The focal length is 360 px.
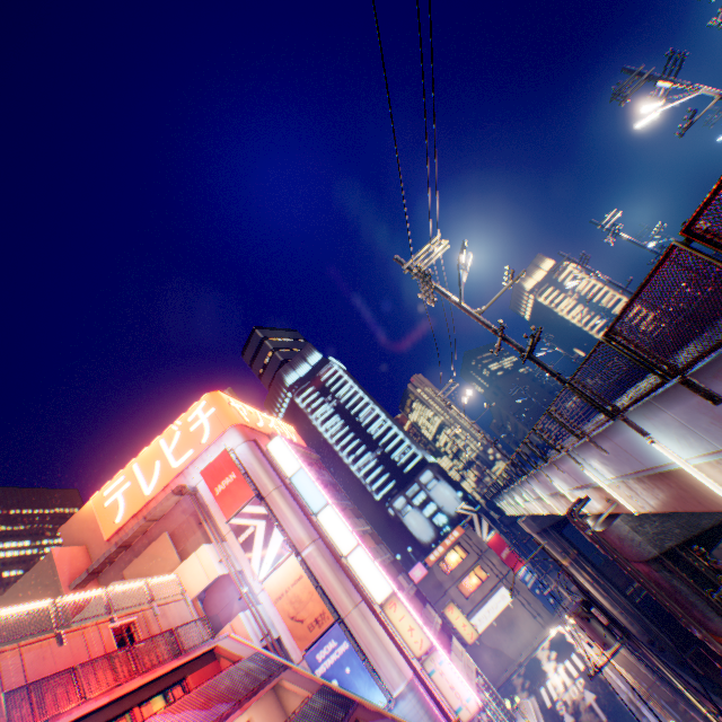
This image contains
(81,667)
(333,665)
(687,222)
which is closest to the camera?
(687,222)

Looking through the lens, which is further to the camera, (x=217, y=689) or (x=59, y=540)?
(x=59, y=540)

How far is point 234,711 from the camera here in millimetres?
13812

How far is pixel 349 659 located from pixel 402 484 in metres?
56.0

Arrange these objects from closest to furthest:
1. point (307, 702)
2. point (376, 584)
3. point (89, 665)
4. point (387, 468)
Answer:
1. point (89, 665)
2. point (307, 702)
3. point (376, 584)
4. point (387, 468)

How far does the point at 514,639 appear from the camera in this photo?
38.6m

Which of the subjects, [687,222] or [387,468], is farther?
[387,468]

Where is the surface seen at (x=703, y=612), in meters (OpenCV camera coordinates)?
(11.05, 8.10, 11.65)

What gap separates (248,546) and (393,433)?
187 feet

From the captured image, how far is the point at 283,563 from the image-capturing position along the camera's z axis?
2261cm

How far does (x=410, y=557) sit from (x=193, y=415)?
56.4 metres

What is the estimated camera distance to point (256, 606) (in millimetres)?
21547

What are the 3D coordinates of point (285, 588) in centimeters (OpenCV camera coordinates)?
(-458, 1387, 2203)

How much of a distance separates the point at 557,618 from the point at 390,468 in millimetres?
41427

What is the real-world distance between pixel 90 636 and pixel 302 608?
10644 mm

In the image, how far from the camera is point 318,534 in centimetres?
2447

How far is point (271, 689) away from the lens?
17.5m

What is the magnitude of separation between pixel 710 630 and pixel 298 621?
1890 cm

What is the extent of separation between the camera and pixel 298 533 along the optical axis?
2398cm

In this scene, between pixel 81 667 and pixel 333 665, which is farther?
pixel 333 665

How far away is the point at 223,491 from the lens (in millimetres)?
25500

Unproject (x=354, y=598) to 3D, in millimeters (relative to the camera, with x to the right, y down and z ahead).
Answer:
(-377, 14441, 21953)

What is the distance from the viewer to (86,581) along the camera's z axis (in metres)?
24.8
